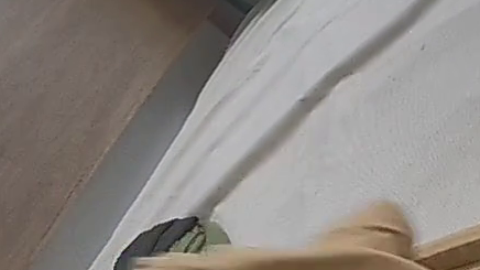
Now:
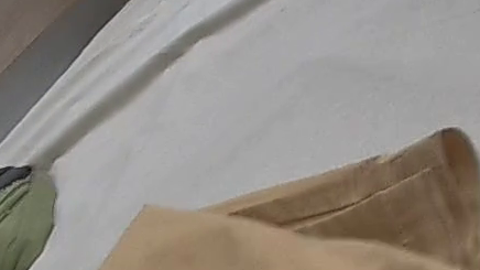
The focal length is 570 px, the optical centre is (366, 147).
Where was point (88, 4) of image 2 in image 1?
[194, 51]
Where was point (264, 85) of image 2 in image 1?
[431, 123]
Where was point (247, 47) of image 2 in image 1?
[396, 86]
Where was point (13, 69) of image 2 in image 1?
[136, 122]
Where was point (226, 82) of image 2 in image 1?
[386, 121]
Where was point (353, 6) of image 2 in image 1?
out of view
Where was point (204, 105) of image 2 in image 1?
[370, 145]
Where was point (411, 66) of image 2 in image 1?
out of view
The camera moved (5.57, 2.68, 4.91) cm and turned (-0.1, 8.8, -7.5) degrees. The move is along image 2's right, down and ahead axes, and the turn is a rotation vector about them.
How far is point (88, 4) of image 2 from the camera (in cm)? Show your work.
Match in image 1: (194, 51)
Lens distortion: too large to triangulate
Depth by eye ~ 120.7 cm
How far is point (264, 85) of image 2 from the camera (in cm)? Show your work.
Match in image 1: (431, 123)
Lens distortion: small
Without the rotation = (431, 123) rotated by (0.1, -8.8, 7.5) degrees = (346, 125)
Disparity in x = 346 - 264 = 82 px
Pixels from centre = 346 - 366 = -20 px
Depth = (focal length * move right - pixels from centre * move ahead) / disparity = (570 * 5.57 - (-20) * 4.91) / 82 = (3174.9 - (-98.2)) / 82 = 3273.1 / 82 = 39.9 cm
